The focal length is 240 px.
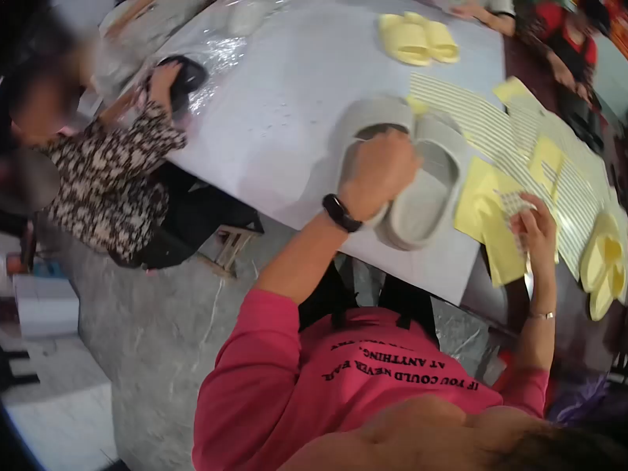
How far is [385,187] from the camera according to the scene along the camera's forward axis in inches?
11.33

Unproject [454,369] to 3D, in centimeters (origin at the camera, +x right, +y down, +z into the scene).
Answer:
(17.4, 17.1, 23.3)

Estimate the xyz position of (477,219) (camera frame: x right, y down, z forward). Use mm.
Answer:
(268, -27, 333)

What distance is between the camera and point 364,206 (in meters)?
0.28

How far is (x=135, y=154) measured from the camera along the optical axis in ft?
1.08

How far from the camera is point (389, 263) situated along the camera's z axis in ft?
1.13

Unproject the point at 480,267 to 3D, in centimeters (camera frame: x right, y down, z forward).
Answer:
(27.2, 5.3, 32.6)

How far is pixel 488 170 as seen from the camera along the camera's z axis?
346mm

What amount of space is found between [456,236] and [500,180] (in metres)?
0.16

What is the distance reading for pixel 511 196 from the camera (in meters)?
0.33

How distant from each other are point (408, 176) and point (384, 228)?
8.5 cm

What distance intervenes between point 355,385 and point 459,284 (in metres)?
0.24

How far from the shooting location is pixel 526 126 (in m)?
0.36

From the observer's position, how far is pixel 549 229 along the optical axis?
0.768 ft

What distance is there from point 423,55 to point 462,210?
1.221 ft

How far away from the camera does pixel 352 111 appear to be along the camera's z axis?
0.39 metres

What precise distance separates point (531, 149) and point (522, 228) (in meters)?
0.24
